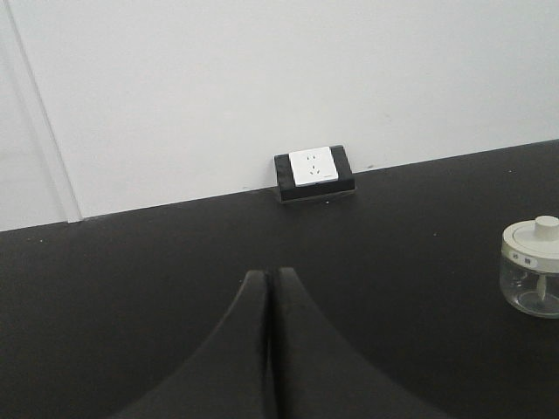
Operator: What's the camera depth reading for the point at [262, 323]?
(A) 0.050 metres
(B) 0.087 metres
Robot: (B) 0.087 metres
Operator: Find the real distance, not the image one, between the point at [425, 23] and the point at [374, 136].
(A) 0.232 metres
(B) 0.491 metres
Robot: (A) 0.232 metres
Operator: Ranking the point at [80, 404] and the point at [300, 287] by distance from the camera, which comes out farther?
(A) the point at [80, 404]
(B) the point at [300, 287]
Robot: (A) the point at [80, 404]
